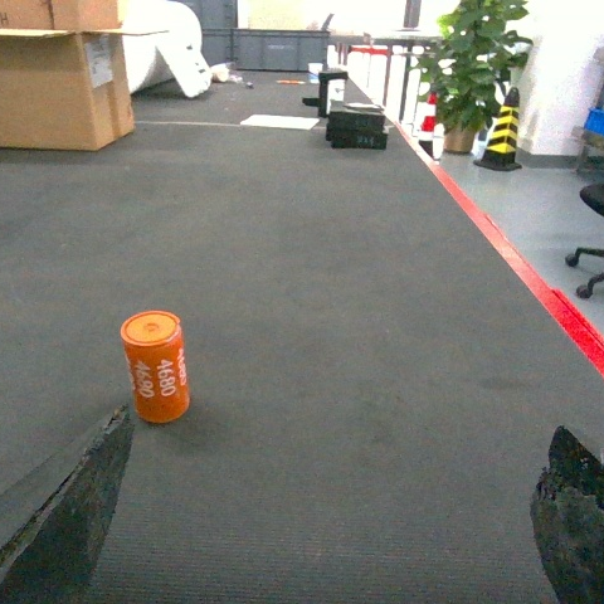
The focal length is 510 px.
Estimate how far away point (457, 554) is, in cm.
32.6
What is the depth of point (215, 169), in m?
1.073
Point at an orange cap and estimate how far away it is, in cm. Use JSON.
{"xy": [155, 366], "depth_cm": 37.8}
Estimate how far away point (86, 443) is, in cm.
8.6
